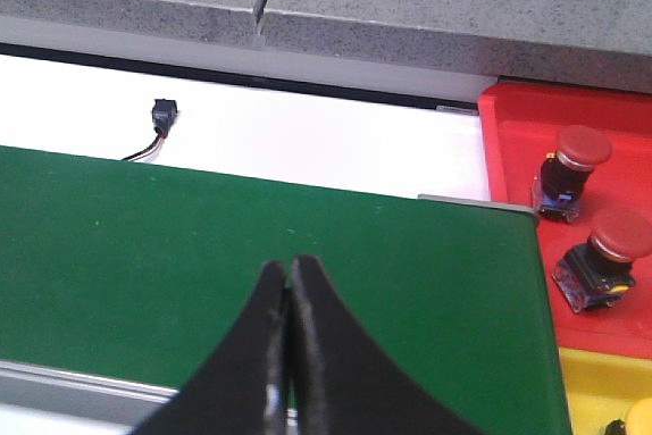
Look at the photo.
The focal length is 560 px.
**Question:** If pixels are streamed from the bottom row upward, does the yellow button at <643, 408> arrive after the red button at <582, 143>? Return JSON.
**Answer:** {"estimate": "no"}

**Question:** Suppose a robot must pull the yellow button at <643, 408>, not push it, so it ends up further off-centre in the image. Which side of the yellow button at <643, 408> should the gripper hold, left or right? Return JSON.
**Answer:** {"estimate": "right"}

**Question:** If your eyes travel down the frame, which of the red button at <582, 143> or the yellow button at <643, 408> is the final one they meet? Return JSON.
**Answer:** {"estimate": "the yellow button"}

